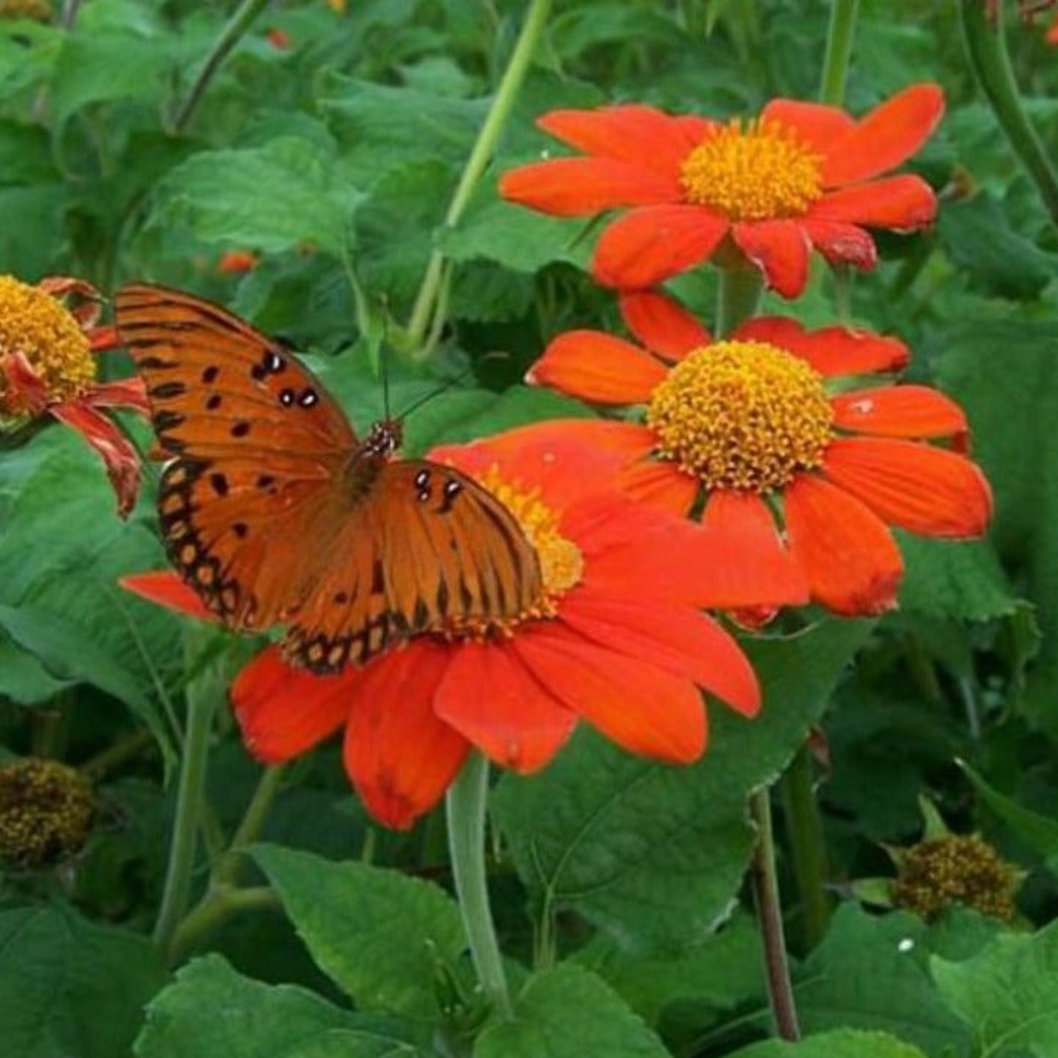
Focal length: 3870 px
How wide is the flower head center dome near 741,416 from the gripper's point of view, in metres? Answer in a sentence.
The flower head center dome near 741,416 has a width of 0.025 metres.
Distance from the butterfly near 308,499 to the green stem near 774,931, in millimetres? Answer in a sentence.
The green stem near 774,931 and the butterfly near 308,499 sit about 99 millimetres from each other.
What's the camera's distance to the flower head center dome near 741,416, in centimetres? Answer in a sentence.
From the viewpoint of this photo, the flower head center dome near 741,416 is 52.9 centimetres away.
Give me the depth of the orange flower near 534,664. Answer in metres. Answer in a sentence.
From where the picture was taken, the orange flower near 534,664 is about 0.466 metres away.
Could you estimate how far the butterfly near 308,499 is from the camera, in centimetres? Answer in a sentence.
Measured from the camera, the butterfly near 308,499 is 47.3 centimetres away.
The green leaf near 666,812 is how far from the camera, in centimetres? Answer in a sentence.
Measured from the camera, the green leaf near 666,812 is 51.5 centimetres away.
